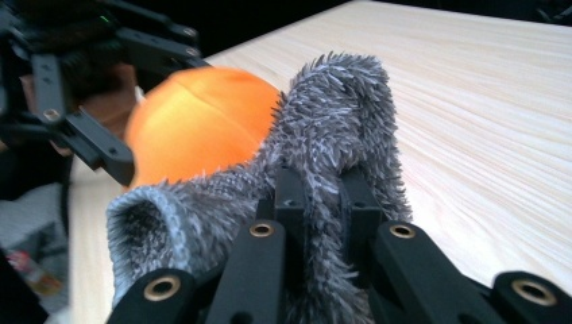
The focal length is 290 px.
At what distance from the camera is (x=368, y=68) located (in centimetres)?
10.9

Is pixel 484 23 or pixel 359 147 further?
pixel 484 23

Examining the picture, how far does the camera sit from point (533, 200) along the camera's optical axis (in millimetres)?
197

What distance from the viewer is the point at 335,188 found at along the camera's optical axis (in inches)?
3.45

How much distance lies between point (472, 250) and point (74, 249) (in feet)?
0.98

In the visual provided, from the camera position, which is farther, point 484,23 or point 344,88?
point 484,23

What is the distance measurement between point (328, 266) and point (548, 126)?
0.902 feet

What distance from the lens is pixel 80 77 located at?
7.48 inches

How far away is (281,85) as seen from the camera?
39.8 cm

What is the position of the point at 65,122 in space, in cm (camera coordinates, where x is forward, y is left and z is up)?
(15.7, 11.9, 2.1)

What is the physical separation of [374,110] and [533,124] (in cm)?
23.5

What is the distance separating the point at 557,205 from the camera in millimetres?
191

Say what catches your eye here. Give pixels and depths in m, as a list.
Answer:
- grey fuzzy cloth (331,127): 0.097 m

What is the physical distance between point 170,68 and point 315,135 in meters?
0.17

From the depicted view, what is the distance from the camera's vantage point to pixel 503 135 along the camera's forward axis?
0.25m

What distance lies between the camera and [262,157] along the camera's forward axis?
0.11m

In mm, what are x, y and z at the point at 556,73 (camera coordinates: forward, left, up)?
(300, -279, 91)

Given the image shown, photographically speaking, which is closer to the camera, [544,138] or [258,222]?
[258,222]
